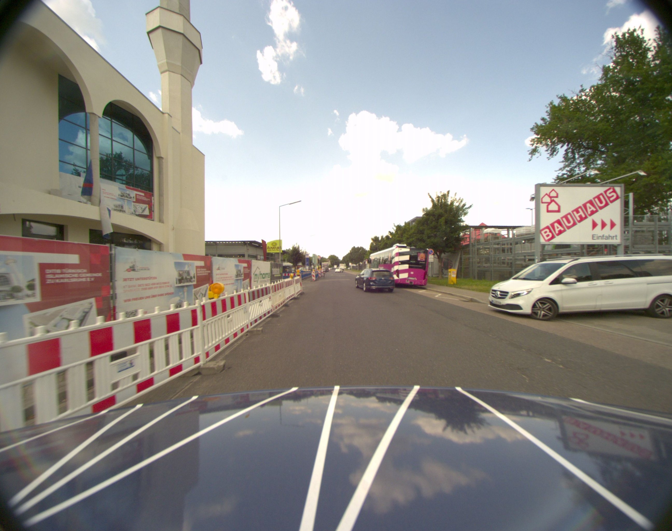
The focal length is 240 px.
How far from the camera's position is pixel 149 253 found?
17.2 meters

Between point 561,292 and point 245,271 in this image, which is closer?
point 561,292

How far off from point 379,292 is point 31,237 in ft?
54.9

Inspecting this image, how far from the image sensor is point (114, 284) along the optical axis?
4130 millimetres

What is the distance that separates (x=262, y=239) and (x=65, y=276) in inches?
1122

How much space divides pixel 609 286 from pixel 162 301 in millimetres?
12072

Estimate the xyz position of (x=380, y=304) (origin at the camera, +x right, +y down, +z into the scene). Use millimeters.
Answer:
(1896, 1589, 10264)

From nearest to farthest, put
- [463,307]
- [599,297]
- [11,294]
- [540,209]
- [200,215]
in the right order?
[11,294] → [599,297] → [463,307] → [540,209] → [200,215]

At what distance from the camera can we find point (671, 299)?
6838mm

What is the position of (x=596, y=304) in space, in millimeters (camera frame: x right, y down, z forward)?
(7663, 1064, 6976)

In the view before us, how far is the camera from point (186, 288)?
6143 millimetres

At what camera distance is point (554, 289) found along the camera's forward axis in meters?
7.14

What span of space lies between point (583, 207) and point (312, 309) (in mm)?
13973

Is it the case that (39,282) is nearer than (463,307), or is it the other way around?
(39,282)

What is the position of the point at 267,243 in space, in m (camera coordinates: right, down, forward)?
(-9.14, -3.20, 31.00)

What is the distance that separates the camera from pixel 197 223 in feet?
66.1

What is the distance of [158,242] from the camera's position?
1507 centimetres

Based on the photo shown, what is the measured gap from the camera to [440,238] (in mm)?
24996

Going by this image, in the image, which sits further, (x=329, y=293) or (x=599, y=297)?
(x=329, y=293)

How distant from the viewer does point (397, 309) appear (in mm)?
9005

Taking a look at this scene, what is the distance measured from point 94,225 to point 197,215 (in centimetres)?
734

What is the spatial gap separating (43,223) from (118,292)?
11190 millimetres

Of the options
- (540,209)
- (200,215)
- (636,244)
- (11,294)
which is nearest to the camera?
(11,294)
